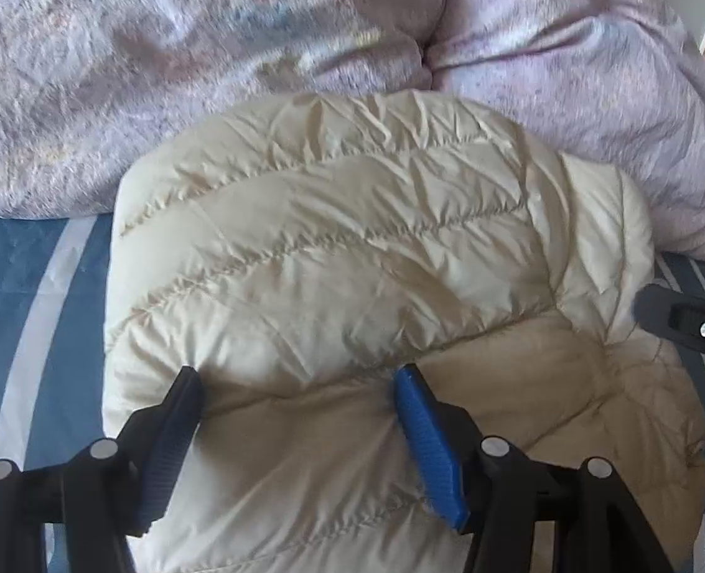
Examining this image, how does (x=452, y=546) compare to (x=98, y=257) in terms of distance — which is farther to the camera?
(x=98, y=257)

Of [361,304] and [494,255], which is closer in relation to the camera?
[361,304]

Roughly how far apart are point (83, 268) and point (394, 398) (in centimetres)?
24.0

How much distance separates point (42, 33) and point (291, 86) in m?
0.199

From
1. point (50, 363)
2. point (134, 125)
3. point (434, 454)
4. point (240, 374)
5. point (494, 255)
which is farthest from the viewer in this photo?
point (134, 125)

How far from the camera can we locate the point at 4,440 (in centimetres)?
14.4

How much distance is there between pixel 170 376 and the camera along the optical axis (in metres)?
0.111

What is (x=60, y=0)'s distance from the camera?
0.495 feet

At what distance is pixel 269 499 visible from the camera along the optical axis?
0.093 meters

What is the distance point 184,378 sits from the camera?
0.099 m

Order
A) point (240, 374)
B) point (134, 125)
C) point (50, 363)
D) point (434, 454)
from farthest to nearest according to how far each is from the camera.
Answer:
point (134, 125) → point (50, 363) → point (240, 374) → point (434, 454)

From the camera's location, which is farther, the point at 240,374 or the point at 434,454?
the point at 240,374

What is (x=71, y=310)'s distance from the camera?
0.207 meters

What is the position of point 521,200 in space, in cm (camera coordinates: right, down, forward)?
(7.6, -3.7, 15.8)

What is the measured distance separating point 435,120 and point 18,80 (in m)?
0.293

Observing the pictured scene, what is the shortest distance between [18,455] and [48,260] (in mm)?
152

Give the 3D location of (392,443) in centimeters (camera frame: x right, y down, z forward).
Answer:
(1.3, 4.7, 10.8)

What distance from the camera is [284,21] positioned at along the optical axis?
0.210 metres

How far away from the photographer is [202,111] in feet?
0.748

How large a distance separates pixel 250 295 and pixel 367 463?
63 mm

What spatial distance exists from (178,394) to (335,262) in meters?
0.066

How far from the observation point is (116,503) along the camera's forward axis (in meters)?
0.055

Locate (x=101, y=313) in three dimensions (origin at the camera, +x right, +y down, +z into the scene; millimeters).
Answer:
(-163, 19, 212)
